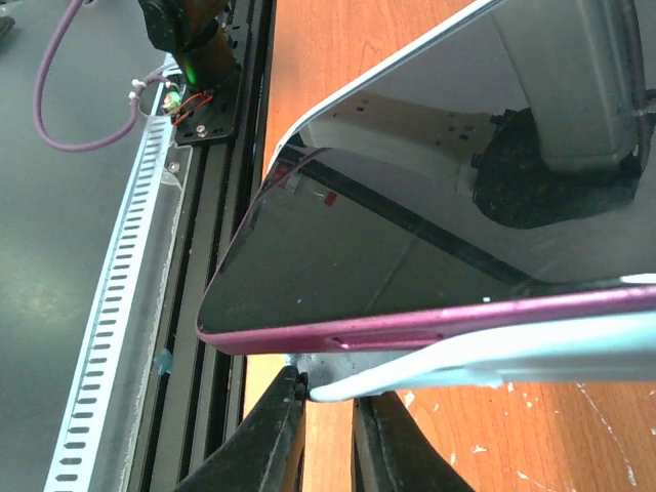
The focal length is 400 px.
Q1. Say the depth of pixel x=101, y=291.
A1. 378 mm.

Q2. please estimate depth for pixel x=287, y=42
A2. 506 mm.

Q3. Distance of pixel x=88, y=187 from the lens?
A3. 447 mm.

